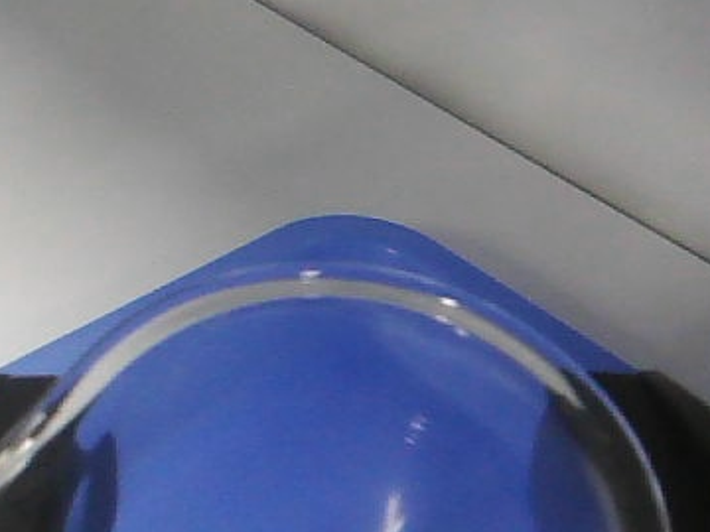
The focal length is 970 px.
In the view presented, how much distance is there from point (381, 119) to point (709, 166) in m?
0.140

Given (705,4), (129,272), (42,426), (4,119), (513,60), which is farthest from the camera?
(513,60)

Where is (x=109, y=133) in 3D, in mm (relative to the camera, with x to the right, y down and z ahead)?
(-102, -55, 401)

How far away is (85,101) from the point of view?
0.417 metres

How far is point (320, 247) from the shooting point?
12.17 inches

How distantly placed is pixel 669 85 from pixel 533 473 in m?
0.313

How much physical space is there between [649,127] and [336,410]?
1.005ft

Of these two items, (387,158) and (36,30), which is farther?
(36,30)

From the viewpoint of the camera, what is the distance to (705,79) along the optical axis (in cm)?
37.6

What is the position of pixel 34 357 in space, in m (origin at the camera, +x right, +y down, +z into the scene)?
(-0.081, 0.023, 0.249)

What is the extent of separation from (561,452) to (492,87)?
358 mm

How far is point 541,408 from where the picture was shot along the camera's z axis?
10.6cm

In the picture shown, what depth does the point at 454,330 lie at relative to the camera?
0.362ft

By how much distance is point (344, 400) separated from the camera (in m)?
0.126

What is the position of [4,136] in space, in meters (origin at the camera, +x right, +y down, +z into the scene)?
(-0.141, -0.052, 0.387)

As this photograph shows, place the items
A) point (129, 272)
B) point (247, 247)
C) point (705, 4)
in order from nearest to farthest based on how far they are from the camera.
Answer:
point (247, 247) → point (129, 272) → point (705, 4)

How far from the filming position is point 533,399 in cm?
10.7

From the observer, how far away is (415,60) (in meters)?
0.469

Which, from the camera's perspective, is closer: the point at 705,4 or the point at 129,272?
the point at 129,272

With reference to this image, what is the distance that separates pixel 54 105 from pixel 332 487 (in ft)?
0.910

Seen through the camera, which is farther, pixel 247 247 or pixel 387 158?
pixel 387 158

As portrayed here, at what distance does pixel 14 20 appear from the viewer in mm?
464

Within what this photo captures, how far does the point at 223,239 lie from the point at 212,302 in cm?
24.9
